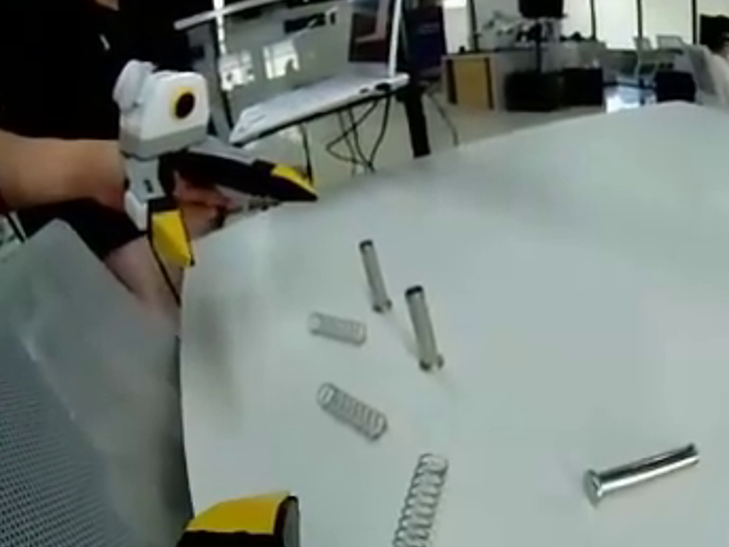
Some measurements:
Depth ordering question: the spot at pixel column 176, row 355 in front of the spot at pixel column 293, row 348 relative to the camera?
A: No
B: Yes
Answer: A
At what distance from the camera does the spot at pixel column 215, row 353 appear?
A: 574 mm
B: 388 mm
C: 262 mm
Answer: B
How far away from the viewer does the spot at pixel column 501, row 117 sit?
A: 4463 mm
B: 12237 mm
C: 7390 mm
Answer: A
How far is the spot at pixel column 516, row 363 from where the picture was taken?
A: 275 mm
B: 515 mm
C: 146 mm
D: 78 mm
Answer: A
